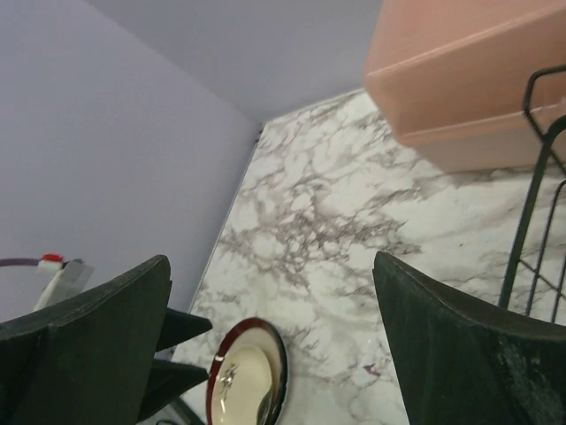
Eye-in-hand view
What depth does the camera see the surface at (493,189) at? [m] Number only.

0.436

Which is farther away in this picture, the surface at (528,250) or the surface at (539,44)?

surface at (528,250)

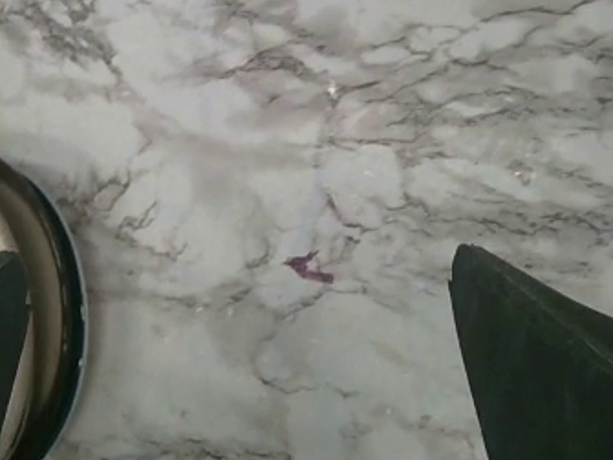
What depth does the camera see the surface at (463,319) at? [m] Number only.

0.142

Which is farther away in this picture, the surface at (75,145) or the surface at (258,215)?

surface at (75,145)

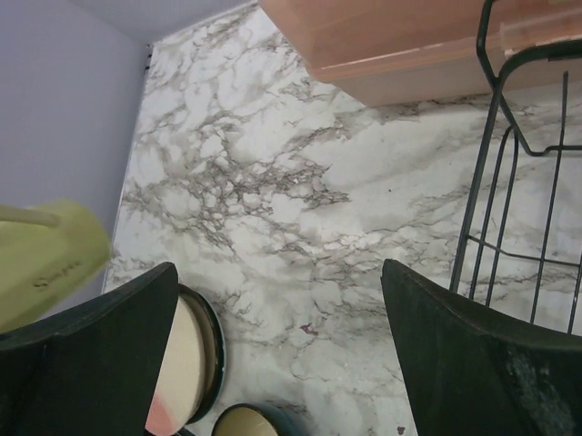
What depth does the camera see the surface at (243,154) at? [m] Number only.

0.566

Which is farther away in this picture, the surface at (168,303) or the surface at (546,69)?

surface at (546,69)

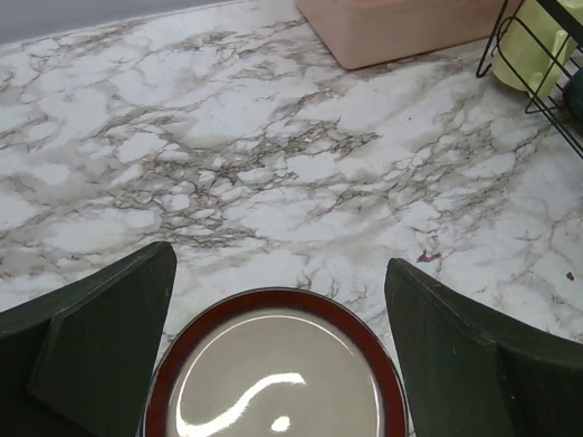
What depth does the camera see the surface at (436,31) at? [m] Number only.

0.590

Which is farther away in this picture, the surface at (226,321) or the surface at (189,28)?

surface at (189,28)

